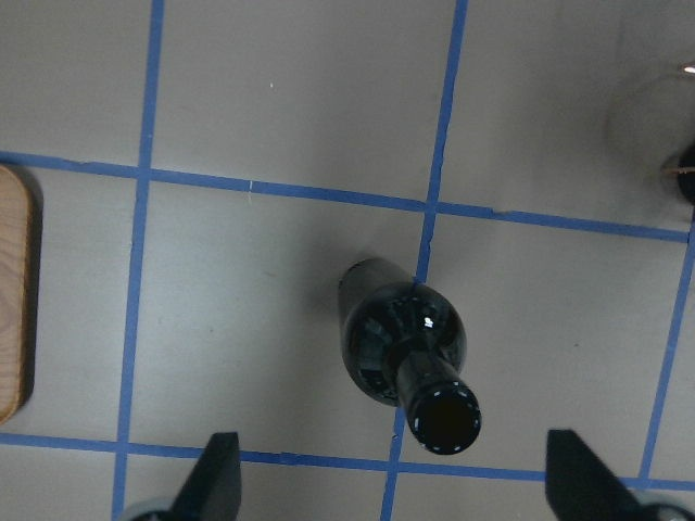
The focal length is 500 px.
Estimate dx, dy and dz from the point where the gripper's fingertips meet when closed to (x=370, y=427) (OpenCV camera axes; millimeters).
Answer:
(5, 93, 295)

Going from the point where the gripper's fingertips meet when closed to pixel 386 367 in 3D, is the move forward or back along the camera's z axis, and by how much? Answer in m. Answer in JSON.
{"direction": "forward", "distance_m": 0.106}

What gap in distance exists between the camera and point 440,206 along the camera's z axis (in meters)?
0.43

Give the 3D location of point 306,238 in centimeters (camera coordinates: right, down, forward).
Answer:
(-3.9, -1.8, 42.8)

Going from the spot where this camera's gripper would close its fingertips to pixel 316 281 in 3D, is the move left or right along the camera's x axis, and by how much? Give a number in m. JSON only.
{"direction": "left", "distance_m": 0.043}

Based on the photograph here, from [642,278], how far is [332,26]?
13.79 inches

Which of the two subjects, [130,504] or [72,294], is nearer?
[72,294]

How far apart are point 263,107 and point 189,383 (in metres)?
0.24

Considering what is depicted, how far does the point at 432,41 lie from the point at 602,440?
0.39 m

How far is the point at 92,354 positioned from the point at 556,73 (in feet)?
1.51

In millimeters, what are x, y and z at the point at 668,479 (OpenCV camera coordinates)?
(306, 213, 484)

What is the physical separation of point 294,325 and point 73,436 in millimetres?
216

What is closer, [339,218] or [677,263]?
[339,218]

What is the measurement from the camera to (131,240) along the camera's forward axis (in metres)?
0.42

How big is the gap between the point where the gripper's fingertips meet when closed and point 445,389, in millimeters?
45

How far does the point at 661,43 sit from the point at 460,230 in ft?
0.77

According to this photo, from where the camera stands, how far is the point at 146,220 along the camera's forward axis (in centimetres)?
41.7

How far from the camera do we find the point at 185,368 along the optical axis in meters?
0.43

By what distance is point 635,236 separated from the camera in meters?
0.45

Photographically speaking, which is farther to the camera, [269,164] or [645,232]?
[645,232]

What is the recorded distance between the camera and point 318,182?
423 millimetres

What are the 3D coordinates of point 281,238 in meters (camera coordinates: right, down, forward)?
(-0.060, -0.018, 0.427)

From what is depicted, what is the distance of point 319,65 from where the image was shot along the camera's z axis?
0.41m

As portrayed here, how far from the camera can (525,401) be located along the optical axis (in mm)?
462

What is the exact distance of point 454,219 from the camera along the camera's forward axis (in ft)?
1.43
